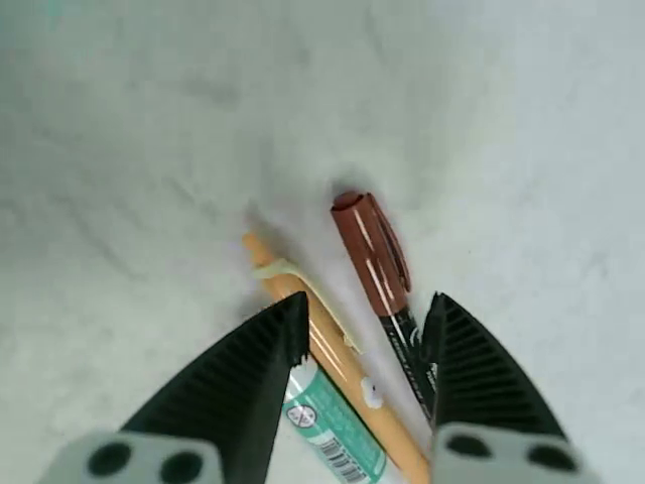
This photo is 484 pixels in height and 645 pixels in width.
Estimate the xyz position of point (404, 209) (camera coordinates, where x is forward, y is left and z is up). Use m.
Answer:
(0.149, -0.023, 0.011)

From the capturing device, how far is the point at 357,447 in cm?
18.1

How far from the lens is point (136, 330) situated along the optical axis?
6.28 inches

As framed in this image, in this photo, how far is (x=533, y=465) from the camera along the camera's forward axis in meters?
0.073

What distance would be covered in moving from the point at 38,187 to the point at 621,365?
217 mm

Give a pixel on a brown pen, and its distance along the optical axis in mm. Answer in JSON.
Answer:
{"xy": [371, 247], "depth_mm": 147}

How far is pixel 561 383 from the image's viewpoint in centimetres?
18.0

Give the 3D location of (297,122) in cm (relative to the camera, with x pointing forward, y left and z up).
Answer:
(13.7, 1.1, 3.6)

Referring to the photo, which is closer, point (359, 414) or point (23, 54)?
point (23, 54)

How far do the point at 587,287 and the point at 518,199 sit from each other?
1.78 inches

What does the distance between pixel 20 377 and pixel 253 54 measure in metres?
0.139

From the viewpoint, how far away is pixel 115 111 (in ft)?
0.439

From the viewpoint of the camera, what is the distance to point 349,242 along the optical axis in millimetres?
147

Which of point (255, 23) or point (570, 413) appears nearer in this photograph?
point (255, 23)

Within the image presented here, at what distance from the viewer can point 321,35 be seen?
12.9 cm

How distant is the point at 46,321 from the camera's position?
0.156 meters

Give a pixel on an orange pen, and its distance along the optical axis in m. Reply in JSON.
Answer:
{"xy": [333, 348], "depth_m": 0.167}

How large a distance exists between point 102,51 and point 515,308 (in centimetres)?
15.6

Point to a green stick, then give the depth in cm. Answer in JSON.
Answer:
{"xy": [333, 434], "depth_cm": 17.4}
